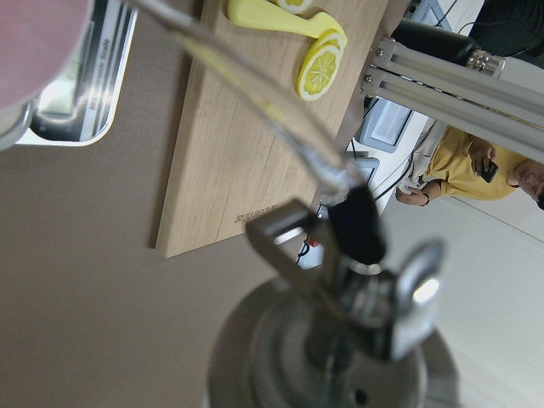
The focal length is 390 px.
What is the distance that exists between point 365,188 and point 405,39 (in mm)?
406

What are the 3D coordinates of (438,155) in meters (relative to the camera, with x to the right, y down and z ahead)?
(0.767, -0.222, 1.826)

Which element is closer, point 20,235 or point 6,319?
point 20,235

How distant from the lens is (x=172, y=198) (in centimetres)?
33.7

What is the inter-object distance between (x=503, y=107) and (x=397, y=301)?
0.328 meters

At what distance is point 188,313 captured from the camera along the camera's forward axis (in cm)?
47.0

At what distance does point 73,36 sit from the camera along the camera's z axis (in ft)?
0.364

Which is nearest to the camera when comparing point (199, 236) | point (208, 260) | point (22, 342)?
point (22, 342)

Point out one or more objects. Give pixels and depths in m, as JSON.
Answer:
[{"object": "spout", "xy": [254, 94], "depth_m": 0.327}, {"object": "cup", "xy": [35, 38], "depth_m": 0.108}]

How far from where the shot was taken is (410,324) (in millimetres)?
183

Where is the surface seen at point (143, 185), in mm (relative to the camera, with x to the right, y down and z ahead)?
(-105, -14, 319)

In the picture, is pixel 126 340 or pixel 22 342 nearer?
pixel 22 342

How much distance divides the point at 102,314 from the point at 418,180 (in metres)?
1.891

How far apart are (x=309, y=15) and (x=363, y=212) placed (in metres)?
0.207

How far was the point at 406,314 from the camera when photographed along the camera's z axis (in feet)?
0.610

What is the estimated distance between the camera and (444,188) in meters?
2.037

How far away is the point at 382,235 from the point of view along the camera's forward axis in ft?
0.695

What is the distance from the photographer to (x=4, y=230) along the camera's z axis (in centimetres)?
25.0
